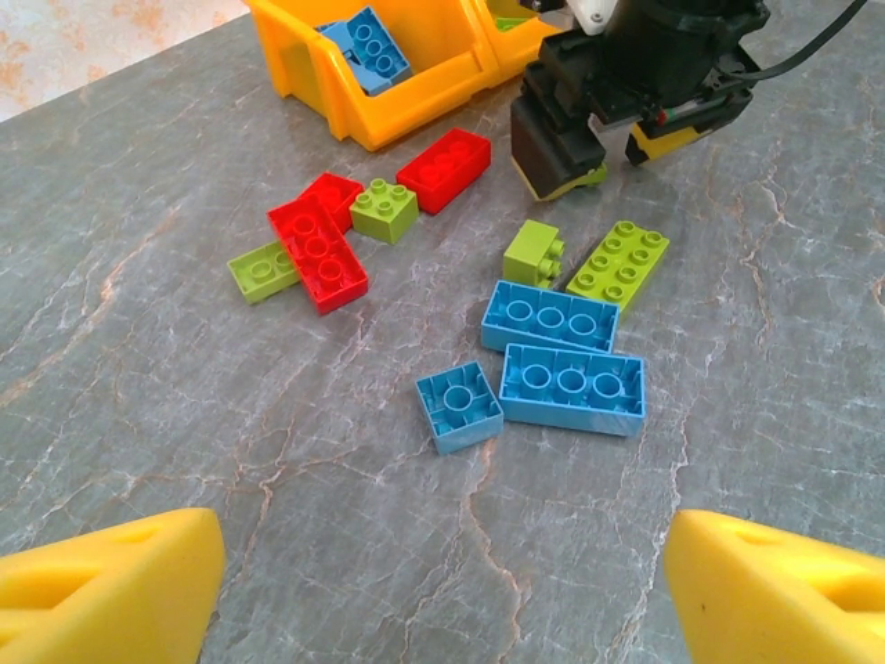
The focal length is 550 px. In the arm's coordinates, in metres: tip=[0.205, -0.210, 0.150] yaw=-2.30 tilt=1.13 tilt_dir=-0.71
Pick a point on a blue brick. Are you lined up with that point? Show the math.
Blue brick: at (578, 390)
Going straight down, the gripper lands at: (463, 660)
Error right in the picture ≈ 0.055 m
Error up in the picture ≈ 0.102 m
Picture right, in the arm's axes = (cos(yaw), sin(yaw)) = (cos(-2.30), sin(-2.30)) = (-0.666, -0.746)
Picture up, in the arm's axes = (-sin(yaw), cos(yaw)) = (0.746, -0.666)
Move = error right × picture right + error up × picture up = 0.055 × (-0.666, -0.746) + 0.102 × (0.746, -0.666) = (0.039, -0.109) m
Goal = tip + move = (0.205, -0.210) + (0.039, -0.109) = (0.244, -0.319) m
Distance to move = √(0.039² + (-0.109)²) = 0.116 m
Lined up (within 0.02 m)? 0.116 ≥ 0.02, so no
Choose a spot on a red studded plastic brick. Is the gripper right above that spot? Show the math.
Red studded plastic brick: at (457, 159)
Going straight down, the gripper lands at: (463, 660)
Error right in the picture ≈ 0.005 m
Error up in the picture ≈ 0.284 m
Picture right, in the arm's axes = (cos(yaw), sin(yaw)) = (cos(-2.30), sin(-2.30)) = (-0.666, -0.746)
Picture up, in the arm's axes = (-sin(yaw), cos(yaw)) = (0.746, -0.666)
Move = error right × picture right + error up × picture up = 0.005 × (-0.666, -0.746) + 0.284 × (0.746, -0.666) = (0.209, -0.193) m
Goal = tip + move = (0.205, -0.210) + (0.209, -0.193) = (0.414, -0.403) m
Distance to move = √(0.209² + (-0.193)²) = 0.284 m
Lined up (within 0.02 m)? 0.284 ≥ 0.02, so no
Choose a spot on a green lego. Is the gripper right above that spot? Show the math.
Green lego: at (385, 208)
Going straight down, the gripper lands at: (463, 660)
Error right in the picture ≈ -0.042 m
Error up in the picture ≈ 0.240 m
Picture right, in the arm's axes = (cos(yaw), sin(yaw)) = (cos(-2.30), sin(-2.30)) = (-0.666, -0.746)
Picture up, in the arm's axes = (-sin(yaw), cos(yaw)) = (0.746, -0.666)
Move = error right × picture right + error up × picture up = -0.042 × (-0.666, -0.746) + 0.240 × (0.746, -0.666) = (0.207, -0.129) m
Goal = tip + move = (0.205, -0.210) + (0.207, -0.129) = (0.412, -0.339) m
Distance to move = √(0.207² + (-0.129)²) = 0.244 m
Lined up (within 0.02 m)? 0.244 ≥ 0.02, so no
